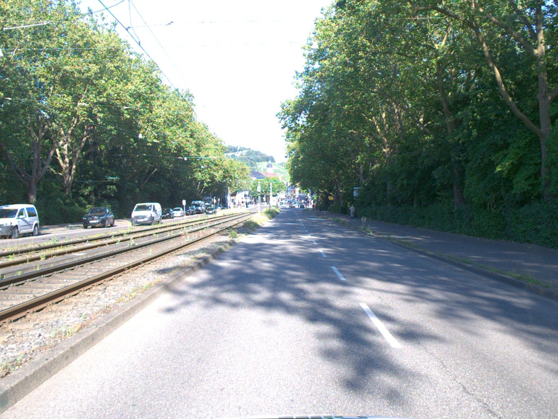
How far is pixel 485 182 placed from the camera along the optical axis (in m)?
23.9

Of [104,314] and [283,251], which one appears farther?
[283,251]

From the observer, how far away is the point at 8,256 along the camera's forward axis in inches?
657

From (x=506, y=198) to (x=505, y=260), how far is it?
780 centimetres

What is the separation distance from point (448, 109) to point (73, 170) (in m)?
41.4

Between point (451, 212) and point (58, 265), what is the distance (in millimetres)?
23627

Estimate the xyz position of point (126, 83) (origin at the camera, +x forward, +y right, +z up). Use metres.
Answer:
(51.86, -14.00, 10.94)

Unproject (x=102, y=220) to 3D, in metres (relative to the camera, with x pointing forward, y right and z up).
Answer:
(46.02, -14.30, -0.83)

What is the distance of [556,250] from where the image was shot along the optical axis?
18211 millimetres

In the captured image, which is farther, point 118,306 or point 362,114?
point 362,114

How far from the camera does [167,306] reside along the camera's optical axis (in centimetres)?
886

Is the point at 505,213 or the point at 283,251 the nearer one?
the point at 283,251

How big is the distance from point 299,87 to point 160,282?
4288cm

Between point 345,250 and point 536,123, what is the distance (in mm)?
9074

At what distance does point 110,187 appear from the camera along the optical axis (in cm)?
6570

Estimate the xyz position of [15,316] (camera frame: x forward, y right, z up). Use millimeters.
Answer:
(7334, -3379, -1314)

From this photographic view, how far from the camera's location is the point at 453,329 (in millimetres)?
7338

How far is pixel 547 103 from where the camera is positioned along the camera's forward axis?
20.4m

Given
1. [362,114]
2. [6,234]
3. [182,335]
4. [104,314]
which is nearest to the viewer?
[182,335]

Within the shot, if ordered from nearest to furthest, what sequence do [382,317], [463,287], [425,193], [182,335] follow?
[182,335] → [382,317] → [463,287] → [425,193]

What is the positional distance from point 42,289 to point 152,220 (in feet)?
130

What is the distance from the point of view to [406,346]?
6416 millimetres

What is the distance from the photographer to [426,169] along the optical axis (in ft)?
121
